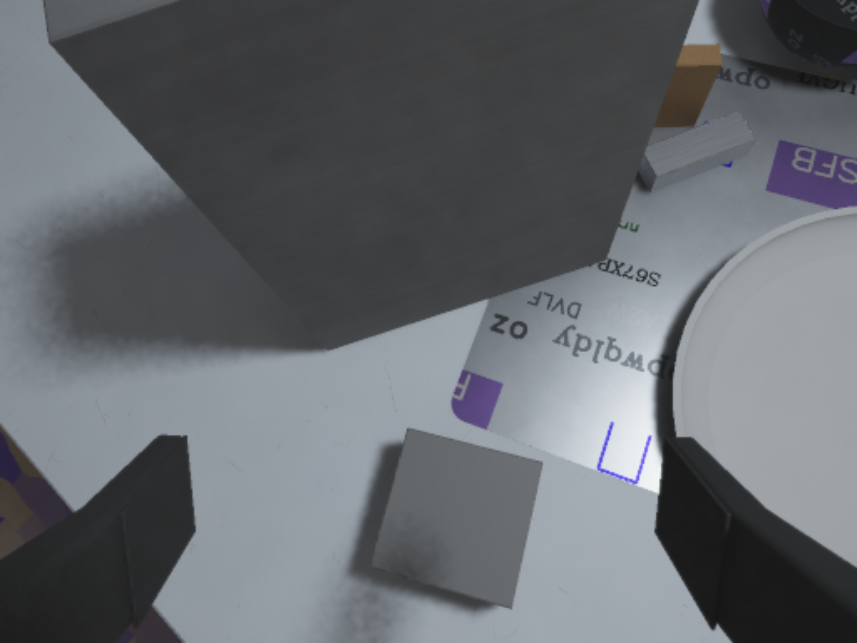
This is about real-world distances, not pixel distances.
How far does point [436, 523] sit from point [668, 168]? 23 centimeters
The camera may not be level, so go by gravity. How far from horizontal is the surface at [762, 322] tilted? 0°
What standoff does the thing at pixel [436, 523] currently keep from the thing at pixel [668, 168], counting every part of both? 17 centimeters
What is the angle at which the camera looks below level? 71°
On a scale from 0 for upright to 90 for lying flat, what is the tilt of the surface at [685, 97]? 0°
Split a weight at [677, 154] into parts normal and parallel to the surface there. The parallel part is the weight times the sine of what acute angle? 0°
